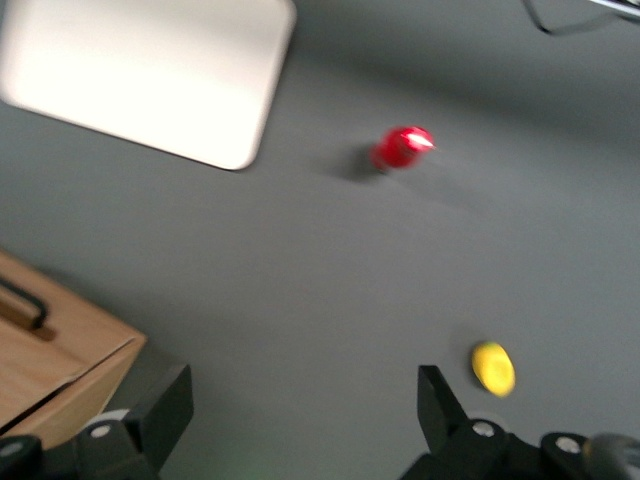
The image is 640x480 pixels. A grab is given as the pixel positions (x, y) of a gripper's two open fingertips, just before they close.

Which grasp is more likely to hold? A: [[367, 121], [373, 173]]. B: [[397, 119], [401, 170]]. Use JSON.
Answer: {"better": "B", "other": "misses"}

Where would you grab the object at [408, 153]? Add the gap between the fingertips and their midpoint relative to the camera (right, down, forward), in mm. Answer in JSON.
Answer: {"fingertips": [[374, 133], [441, 155]], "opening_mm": 83, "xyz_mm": [96, -110, 443]}

